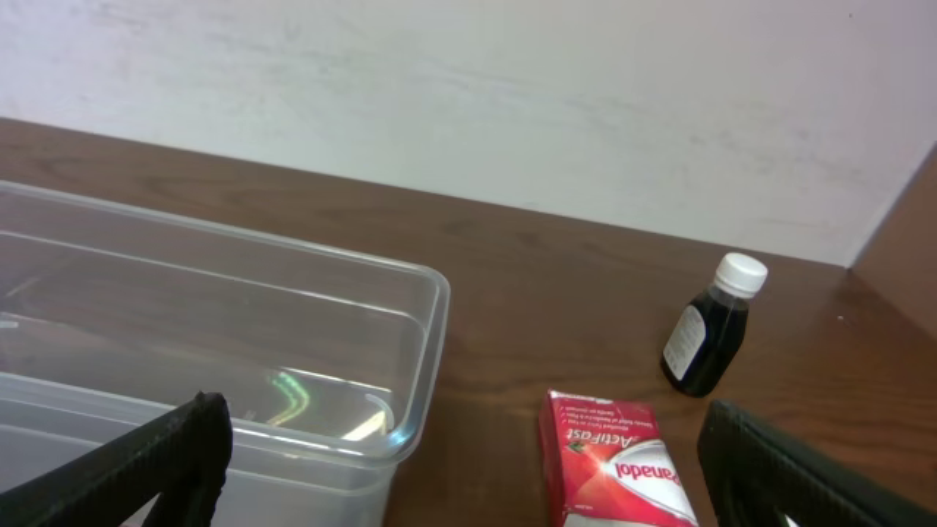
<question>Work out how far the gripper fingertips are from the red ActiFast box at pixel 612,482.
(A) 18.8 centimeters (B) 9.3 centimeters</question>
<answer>(A)</answer>
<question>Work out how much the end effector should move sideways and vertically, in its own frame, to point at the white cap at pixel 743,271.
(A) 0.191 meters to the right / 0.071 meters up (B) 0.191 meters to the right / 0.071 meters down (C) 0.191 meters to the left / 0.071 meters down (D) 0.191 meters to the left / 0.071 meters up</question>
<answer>(B)</answer>
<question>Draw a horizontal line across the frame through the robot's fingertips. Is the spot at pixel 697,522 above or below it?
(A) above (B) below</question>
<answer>(B)</answer>
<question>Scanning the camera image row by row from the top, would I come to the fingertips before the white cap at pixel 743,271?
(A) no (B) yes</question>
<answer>(A)</answer>
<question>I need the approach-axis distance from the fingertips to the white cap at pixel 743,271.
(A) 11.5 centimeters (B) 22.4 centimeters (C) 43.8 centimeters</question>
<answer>(B)</answer>
